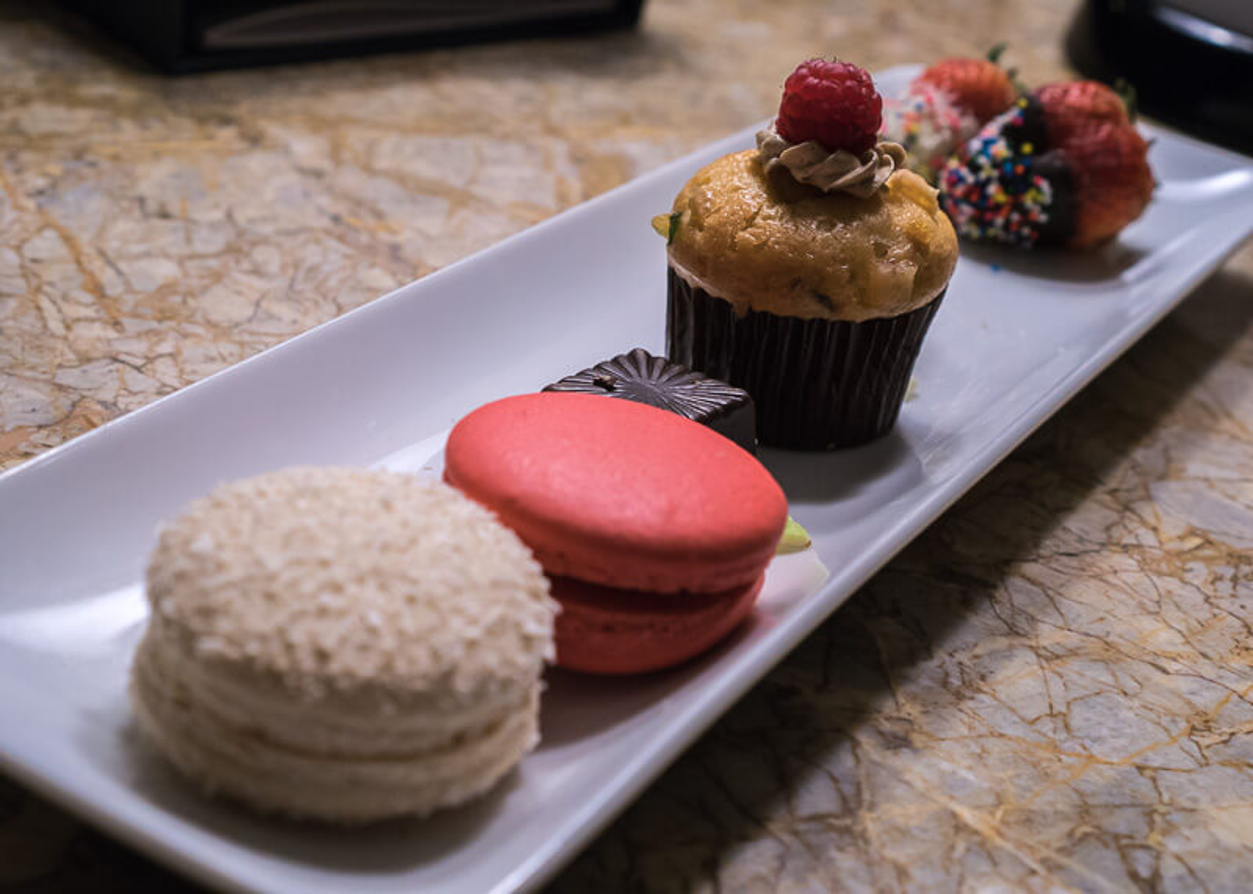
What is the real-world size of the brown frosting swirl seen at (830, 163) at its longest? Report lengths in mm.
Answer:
I'd put the brown frosting swirl seen at (830, 163) at 22 millimeters.
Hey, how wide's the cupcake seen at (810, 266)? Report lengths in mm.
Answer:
roughly 44 millimeters
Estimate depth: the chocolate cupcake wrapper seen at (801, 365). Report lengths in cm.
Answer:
The depth is 27.5 centimeters.
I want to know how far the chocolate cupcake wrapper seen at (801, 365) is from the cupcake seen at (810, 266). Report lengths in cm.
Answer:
My estimate is 1.8 centimeters.
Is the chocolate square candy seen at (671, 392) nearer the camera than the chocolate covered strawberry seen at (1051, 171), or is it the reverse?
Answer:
The nearer one is the chocolate square candy.
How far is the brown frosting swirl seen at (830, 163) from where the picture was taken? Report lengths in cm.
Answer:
The brown frosting swirl seen at (830, 163) sits about 26.5 centimeters away.
